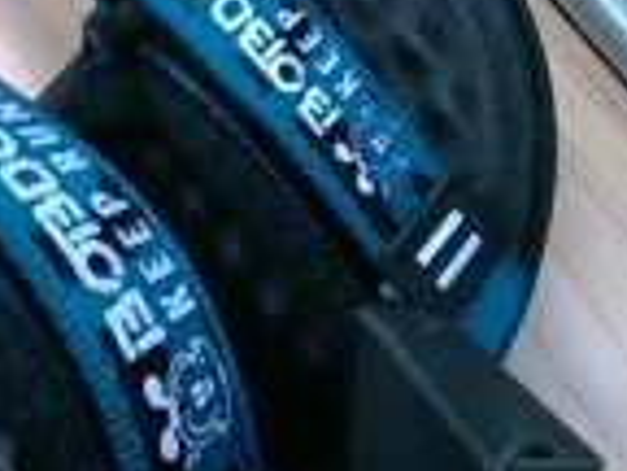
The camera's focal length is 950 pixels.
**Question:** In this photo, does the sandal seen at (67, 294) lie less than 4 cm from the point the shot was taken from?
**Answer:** Nope

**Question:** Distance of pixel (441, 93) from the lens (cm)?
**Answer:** Around 15.5 cm

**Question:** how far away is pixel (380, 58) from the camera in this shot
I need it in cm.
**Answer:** Around 15.4 cm

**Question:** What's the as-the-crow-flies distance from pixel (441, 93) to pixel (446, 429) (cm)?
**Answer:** Around 8.5 cm

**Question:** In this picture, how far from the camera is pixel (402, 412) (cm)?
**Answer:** Around 8.8 cm

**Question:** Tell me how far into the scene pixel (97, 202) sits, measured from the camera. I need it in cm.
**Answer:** Around 8.7 cm

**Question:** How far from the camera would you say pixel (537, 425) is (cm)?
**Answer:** Around 7.8 cm

